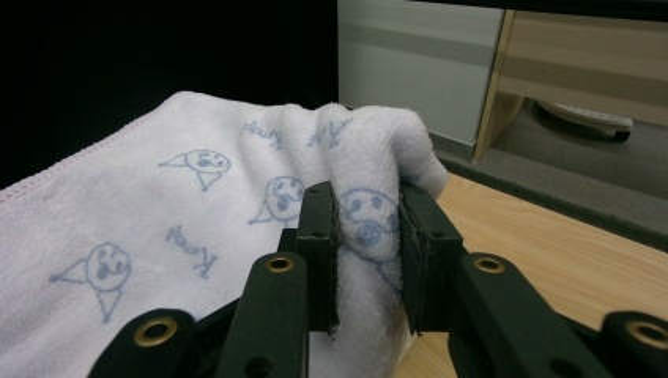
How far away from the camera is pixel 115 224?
0.123 metres

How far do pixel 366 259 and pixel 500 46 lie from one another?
4.350 feet

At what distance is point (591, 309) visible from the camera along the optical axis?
308 millimetres

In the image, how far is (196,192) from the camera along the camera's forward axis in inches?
5.14

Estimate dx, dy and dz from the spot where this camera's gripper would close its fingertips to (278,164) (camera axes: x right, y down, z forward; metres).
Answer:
(-0.031, -0.016, 0.024)

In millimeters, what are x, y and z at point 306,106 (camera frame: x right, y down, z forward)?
(-119, -363, 1513)

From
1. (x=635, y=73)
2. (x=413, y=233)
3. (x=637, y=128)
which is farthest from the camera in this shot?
(x=637, y=128)

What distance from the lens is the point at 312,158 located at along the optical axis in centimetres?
12.4

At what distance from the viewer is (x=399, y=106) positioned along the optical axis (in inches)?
59.18

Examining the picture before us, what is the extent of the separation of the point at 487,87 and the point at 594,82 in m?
0.324

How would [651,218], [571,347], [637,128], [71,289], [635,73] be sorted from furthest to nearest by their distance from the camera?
1. [637,128]
2. [651,218]
3. [635,73]
4. [71,289]
5. [571,347]

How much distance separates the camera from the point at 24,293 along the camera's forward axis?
102 mm

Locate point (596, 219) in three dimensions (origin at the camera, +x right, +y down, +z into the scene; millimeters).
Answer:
(924, 110, 1194)

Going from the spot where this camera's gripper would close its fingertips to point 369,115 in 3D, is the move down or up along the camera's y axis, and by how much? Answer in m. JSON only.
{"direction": "up", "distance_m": 0.028}

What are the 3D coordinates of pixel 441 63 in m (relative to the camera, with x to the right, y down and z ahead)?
(0.415, -0.477, 1.305)

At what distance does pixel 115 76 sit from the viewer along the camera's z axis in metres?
0.918

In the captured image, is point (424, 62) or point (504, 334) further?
point (424, 62)

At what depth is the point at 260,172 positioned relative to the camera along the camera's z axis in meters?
0.135

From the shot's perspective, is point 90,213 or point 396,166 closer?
point 396,166

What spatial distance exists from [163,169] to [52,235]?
0.142 feet

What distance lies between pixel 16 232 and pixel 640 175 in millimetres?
1775

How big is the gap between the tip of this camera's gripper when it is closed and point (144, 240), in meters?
0.076

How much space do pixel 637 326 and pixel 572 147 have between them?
1763 millimetres

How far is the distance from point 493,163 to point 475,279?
1.531m

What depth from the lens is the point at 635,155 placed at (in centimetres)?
142.7

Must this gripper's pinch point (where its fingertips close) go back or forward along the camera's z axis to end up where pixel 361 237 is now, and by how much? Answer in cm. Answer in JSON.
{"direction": "back", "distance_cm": 2.1}
